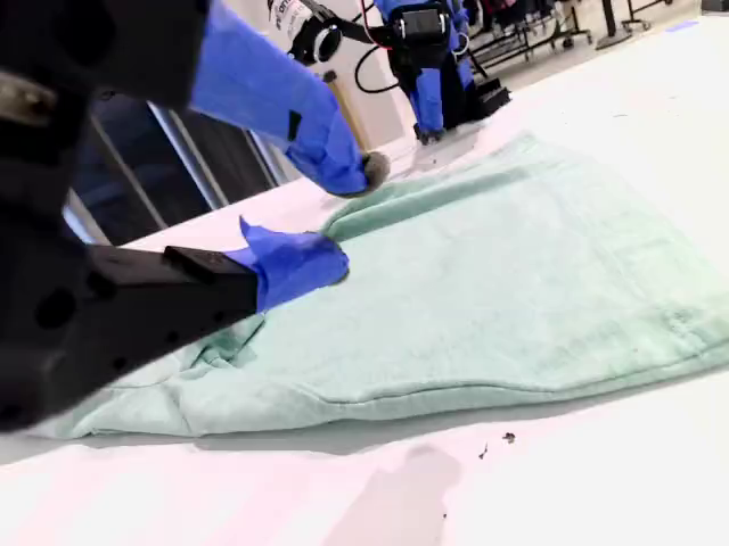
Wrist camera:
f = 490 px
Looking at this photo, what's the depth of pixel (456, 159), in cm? 36.1 centimetres
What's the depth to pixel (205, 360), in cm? 20.4 centimetres
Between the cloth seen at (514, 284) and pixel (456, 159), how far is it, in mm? 217 millimetres
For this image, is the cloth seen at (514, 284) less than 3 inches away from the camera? nope
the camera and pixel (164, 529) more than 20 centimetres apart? nope
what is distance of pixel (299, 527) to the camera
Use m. 0.115 metres
